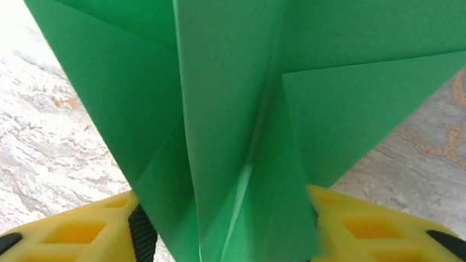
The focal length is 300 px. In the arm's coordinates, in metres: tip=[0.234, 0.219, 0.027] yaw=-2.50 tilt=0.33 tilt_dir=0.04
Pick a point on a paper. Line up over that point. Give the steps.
Paper: pixel (244, 44)
Spot straight below the gripper: (223, 200)
Gap right in the picture ≈ 0.008 m
Gap up in the picture ≈ 0.049 m
Picture right, in the arm's axes = (cos(yaw), sin(yaw)) = (cos(-2.50), sin(-2.50)) = (-0.801, -0.598)
Picture up, in the arm's axes = (-sin(yaw), cos(yaw)) = (0.598, -0.801)
Move = gap right × picture right + gap up × picture up = 0.008 × (-0.801, -0.598) + 0.049 × (0.598, -0.801) = (0.023, -0.044) m
New position = tip + move = (0.234, 0.219) + (0.023, -0.044) = (0.257, 0.175) m
Length of the move = √(0.023² + (-0.044)²) = 0.050 m
Lined up already (within 0.02 m)? 0.050 ≥ 0.02, so no
